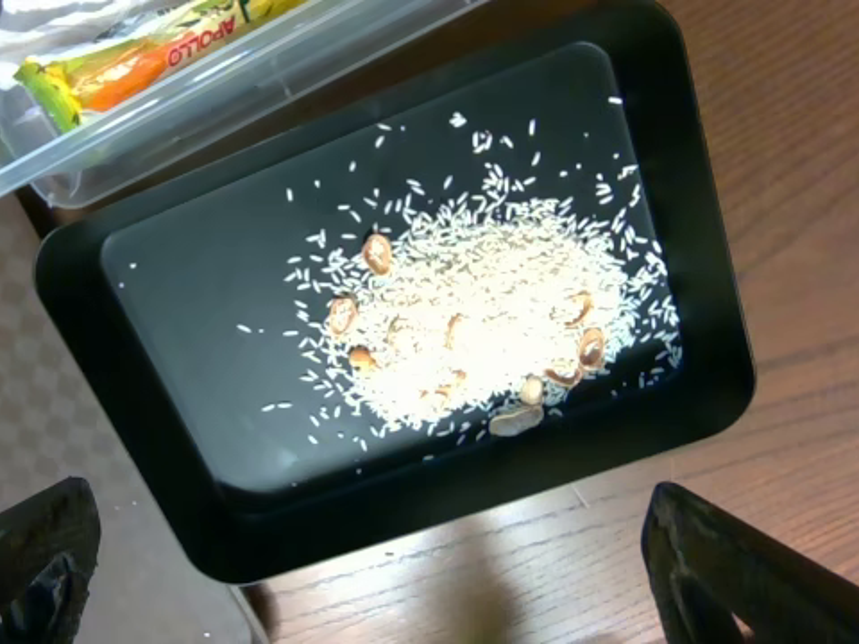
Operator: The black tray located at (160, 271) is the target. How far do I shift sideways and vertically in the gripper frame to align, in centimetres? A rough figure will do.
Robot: The sideways and vertical offset from the gripper's axis to the black tray located at (160, 271) is 10 cm to the left and 2 cm down.
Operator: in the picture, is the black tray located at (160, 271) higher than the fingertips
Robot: Yes.
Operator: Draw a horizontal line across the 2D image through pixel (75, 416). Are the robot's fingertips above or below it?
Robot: The robot's fingertips appear below pixel (75, 416) in the 2D image.
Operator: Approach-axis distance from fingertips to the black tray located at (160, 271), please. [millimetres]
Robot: About 189 mm, forward only.
